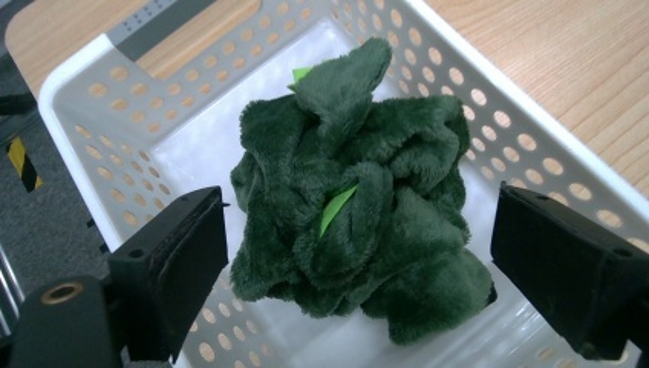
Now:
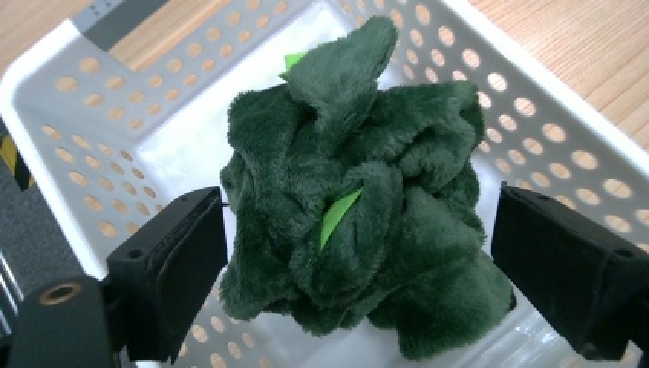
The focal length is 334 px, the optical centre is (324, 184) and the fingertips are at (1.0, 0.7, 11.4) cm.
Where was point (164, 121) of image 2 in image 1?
[179, 126]
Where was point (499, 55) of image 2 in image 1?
[480, 74]
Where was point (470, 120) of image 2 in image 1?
[456, 130]
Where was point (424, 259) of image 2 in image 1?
[412, 251]
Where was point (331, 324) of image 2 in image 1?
[328, 307]
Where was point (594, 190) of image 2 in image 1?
[563, 194]
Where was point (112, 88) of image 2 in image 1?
[136, 94]
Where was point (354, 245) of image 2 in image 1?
[349, 233]
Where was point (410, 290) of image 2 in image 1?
[400, 281]
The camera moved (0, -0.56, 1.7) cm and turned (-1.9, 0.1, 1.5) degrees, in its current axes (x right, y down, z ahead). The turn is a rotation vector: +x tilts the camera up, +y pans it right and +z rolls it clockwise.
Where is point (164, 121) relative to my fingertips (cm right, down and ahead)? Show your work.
Match in image 1: (179, 126)
Lens distortion: small
With the camera's turn undone = (179, 126) rotated by (1.9, -0.1, -1.5) degrees = (176, 118)
Parallax in x = 176 - 164 = 12 px
Pixels from centre = 176 - 324 = -148 px
Depth = (focal length * move right - pixels from centre * move ahead) / parallax = (334 * 0 - (-148) * 1.7) / 12 = (0 - (-251.6)) / 12 = 251.6 / 12 = 21.0 cm
Right of the camera: about -10.2 cm
Down from the camera: about -3.9 cm
Offset = (right, down, depth) - fingertips = (-10.2, -3.9, 21.0) - (1.0, 0.7, 11.4) = (-11.2, -4.6, 9.6) cm
Would closing now pinch that exact spot? no
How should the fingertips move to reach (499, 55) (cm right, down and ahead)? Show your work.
Match in image 1: (480, 74)
Lens distortion: small
With the camera's turn undone = (480, 74) rotated by (1.9, -0.1, -1.5) degrees = (478, 58)
Parallax in x = 478 - 499 = -21 px
Pixels from centre = 478 - 324 = 154 px
Depth = (focal length * move right - pixels from centre * move ahead) / parallax = (334 * 0 - 154 * 1.7) / (-21) = (0 - 261.8) / (-21) = -261.8 / (-21) = 12.5 cm
Right of the camera = (x - centre x) * depth / focal length = (499 - 324) * 12.5 / 334 = 6.5 cm
Down from the camera = (y - centre y) * depth / focal length = (55 - 184) * 12.5 / 334 = -4.8 cm
Offset = (right, down, depth) - fingertips = (6.5, -4.8, 12.5) - (1.0, 0.7, 11.4) = (5.5, -5.5, 1.1) cm
Would closing now pinch that exact spot? no
